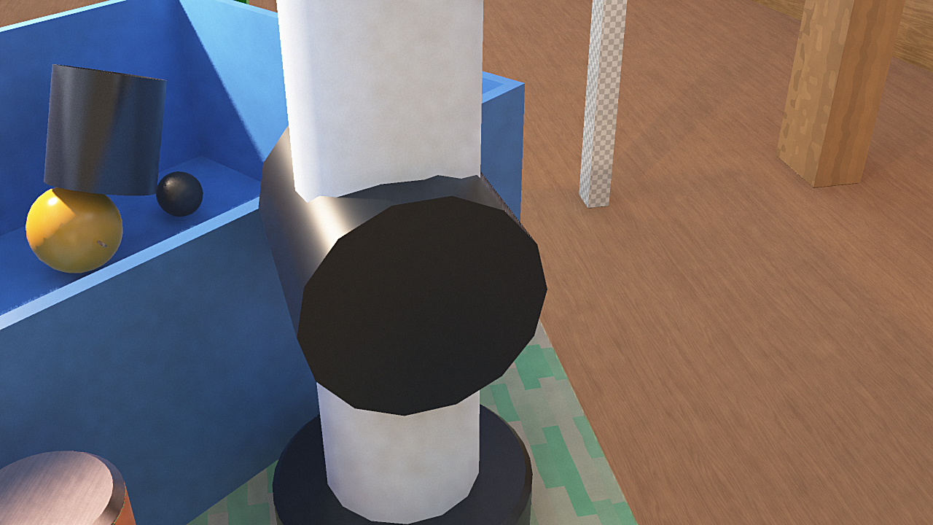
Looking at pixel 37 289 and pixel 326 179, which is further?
pixel 37 289

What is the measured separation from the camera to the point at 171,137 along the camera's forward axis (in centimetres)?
89.7

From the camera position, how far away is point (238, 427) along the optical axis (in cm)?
53.0

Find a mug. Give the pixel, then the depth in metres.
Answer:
(104, 131), 0.685 metres

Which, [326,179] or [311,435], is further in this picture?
[311,435]

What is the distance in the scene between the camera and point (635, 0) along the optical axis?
13.740 feet

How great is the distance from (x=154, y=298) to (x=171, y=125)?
48.3 cm

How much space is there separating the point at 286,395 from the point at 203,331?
0.087 meters

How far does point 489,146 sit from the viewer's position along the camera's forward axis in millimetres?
631

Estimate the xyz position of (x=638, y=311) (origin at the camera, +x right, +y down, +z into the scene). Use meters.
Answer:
(0.389, 0.111, 2.094)

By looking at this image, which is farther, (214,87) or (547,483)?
(214,87)

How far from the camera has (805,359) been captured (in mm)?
1943

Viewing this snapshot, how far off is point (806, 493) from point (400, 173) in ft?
4.789

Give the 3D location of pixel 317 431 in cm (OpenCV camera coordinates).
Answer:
(-8.6, 9.8, 53.8)

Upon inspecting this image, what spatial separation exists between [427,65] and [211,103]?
1.896 ft

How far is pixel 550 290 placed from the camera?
7.112 ft

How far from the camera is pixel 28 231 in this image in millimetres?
711

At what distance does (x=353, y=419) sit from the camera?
17.63 inches
